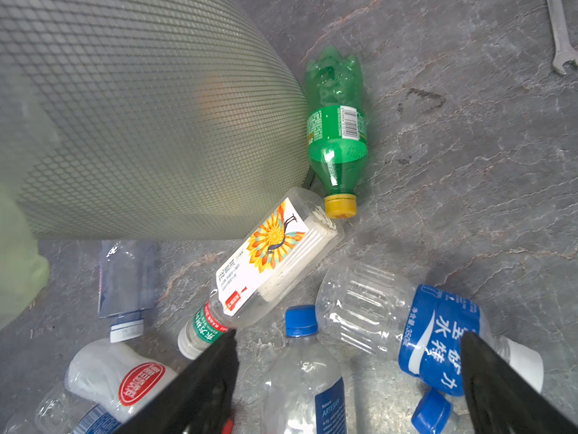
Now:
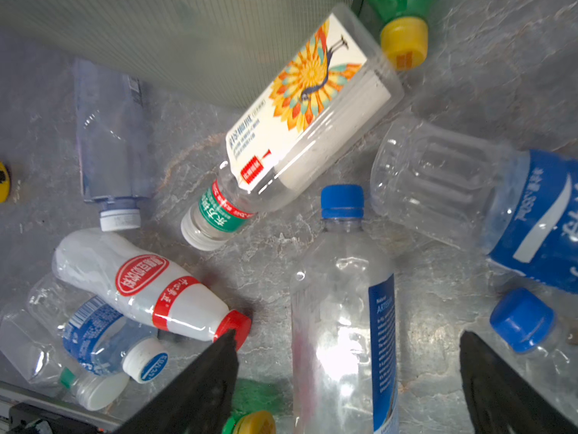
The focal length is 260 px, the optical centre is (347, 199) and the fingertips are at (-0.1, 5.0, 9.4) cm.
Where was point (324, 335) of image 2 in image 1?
out of view
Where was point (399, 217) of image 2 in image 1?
[338, 336]
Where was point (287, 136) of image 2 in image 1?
[258, 278]
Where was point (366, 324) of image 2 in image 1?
[314, 427]
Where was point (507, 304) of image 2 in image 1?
[420, 402]
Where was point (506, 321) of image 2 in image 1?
[418, 417]
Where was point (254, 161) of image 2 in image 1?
[235, 294]
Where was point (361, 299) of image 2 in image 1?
[311, 406]
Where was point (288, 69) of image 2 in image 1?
[259, 230]
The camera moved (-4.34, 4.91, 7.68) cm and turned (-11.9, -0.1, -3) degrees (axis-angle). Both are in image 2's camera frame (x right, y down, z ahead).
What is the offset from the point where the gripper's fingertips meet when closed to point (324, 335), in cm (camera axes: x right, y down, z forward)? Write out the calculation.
In image 1: out of view, so can't triangulate
Depth by eye ≈ 16.1 cm
Right of the camera ≈ -1.5 cm
Down from the camera ≈ 7.9 cm
From the fingertips = (right, down, depth) - fingertips = (-1.5, 7.9, 16.1) - (-0.1, 5.0, 9.4) = (-1.4, 2.9, 6.7) cm
Between the fingers? no
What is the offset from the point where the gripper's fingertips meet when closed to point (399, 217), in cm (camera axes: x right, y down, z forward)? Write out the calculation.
In image 1: (338, 336)
Lens distortion: small
With the camera's turn undone = (338, 336) rotated by (11.9, 0.1, 3) degrees = (334, 272)
Disparity in x = 334 - 399 = -65 px
Pixels from centre = 334 - 347 = -13 px
Depth = (focal length · move right - pixels from centre · move ahead) / disparity = (260 · (-4.34) - (-13) · 7.68) / (-65) = (-1128.4 - (-99.84)) / (-65) = -1028.56 / (-65) = 15.8 cm
Right of the camera = (x - centre x) · depth / focal length = (399 - 347) · 15.8 / 260 = 3.2 cm
Down from the camera = (y - centre y) · depth / focal length = (217 - 199) · 15.8 / 260 = 1.1 cm
From the fingertips = (right, down, depth) - fingertips = (3.2, 1.1, 15.8) - (-0.1, 5.0, 9.4) = (3.3, -3.9, 6.4) cm
Between the fingers? no
